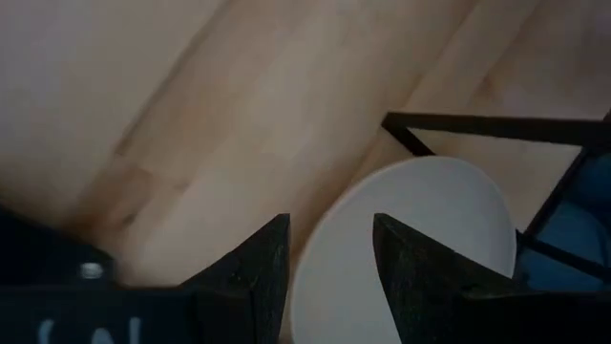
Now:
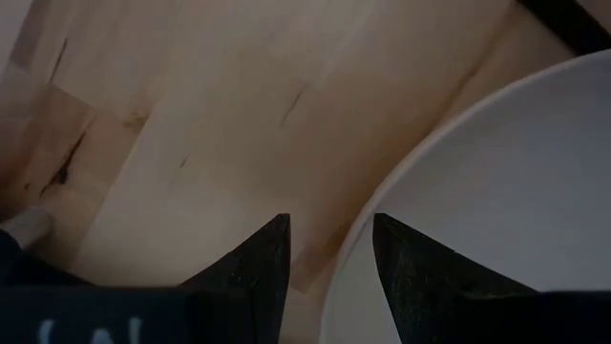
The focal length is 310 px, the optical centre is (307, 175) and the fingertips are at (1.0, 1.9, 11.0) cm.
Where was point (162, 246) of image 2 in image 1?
[187, 262]
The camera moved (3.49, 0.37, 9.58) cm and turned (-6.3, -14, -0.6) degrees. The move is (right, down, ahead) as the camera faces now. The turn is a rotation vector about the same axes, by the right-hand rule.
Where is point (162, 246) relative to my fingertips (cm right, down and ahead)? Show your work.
In image 1: (187, 262)
Lens distortion: small
Corrected for the turn = (187, 262) rotated by (6.3, 14, 0.6) degrees = (269, 221)
Shift in x = 269 - 162 = 107 px
Pixels from centre = 269 - 307 = -38 px
Depth = (focal length × move right - pixels from centre × move ahead) / shift = (310 × 3.49 - (-38) × 9.58) / 107 = (1081.9 - (-364.04)) / 107 = 1445.94 / 107 = 13.5 cm
Right of the camera = (x - centre x) × depth / focal length = (162 - 307) × 13.5 / 310 = -6.3 cm
Down from the camera = (y - centre y) × depth / focal length = (246 - 175) × 13.5 / 310 = 3.1 cm
Offset = (right, down, depth) - fingertips = (-6.3, 3.1, 13.5) - (1.0, 1.9, 11.0) = (-7.3, 1.2, 2.5) cm
Between the fingers? no
